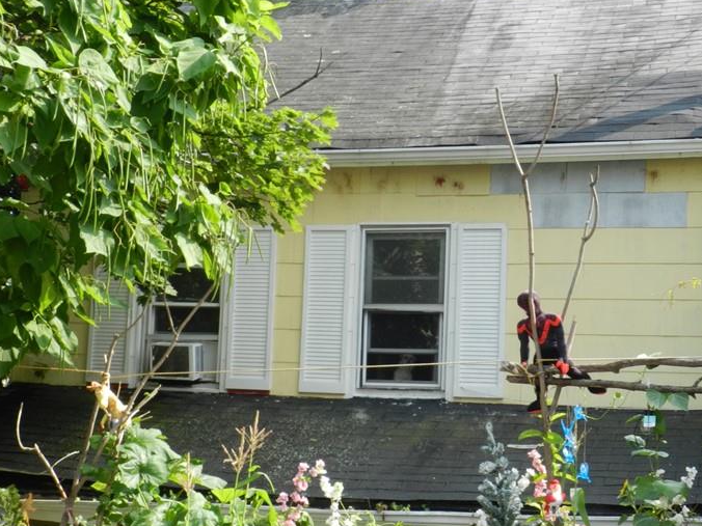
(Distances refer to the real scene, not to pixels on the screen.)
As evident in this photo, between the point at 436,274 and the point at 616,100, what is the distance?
219cm

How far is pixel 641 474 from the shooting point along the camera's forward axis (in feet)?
27.1

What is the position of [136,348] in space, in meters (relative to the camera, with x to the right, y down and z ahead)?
(-1.98, 0.79, 10.59)

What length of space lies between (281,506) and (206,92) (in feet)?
7.55

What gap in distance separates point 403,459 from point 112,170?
3.92 metres

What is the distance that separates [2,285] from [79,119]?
1.60 m

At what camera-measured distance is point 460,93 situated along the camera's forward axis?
10.6 meters

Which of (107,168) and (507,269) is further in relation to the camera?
(507,269)

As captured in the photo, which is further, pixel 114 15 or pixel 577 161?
pixel 577 161

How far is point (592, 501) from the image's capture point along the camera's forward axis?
793 cm

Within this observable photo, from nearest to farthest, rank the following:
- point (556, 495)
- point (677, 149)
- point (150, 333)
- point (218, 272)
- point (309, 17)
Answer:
point (556, 495)
point (218, 272)
point (677, 149)
point (150, 333)
point (309, 17)

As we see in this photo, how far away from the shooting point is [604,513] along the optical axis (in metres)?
7.96

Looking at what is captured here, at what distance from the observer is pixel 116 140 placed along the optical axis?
5.91 metres

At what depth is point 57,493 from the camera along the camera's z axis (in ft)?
30.8

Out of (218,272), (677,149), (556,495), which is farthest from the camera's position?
(677,149)

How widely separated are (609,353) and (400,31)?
4723 mm

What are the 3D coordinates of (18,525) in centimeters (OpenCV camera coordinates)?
(-218, 172, 751)

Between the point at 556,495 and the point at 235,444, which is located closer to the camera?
the point at 556,495

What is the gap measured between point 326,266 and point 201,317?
1.37 meters

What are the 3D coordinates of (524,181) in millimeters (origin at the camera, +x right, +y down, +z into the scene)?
(846, -399, 5525)

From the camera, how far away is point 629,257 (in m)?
9.29

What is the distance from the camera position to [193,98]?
6364mm

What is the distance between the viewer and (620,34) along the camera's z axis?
11.2 meters
